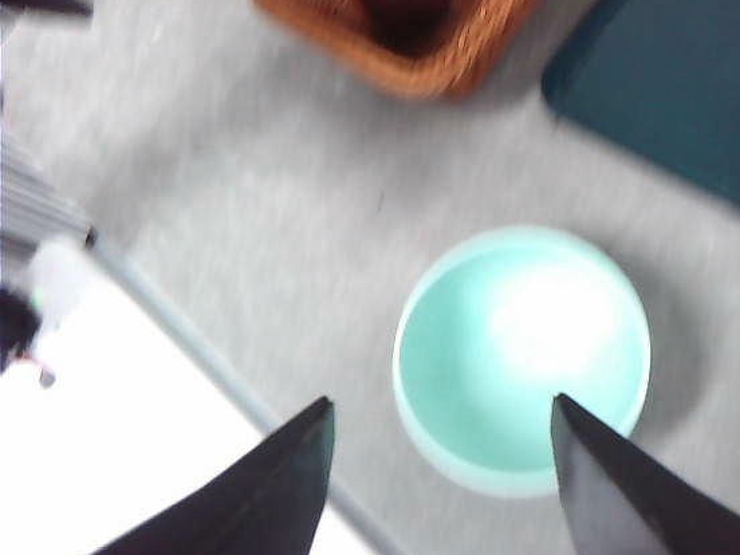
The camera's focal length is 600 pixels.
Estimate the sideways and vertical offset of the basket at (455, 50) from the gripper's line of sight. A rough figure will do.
right by 0.01 m, then up by 0.06 m

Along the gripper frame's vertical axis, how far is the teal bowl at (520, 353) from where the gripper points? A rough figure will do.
down by 0.09 m

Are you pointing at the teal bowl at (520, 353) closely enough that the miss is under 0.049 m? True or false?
false

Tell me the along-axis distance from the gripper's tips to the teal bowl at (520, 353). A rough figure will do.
0.19 m

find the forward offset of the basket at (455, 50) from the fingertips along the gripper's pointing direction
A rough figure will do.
0.25 m

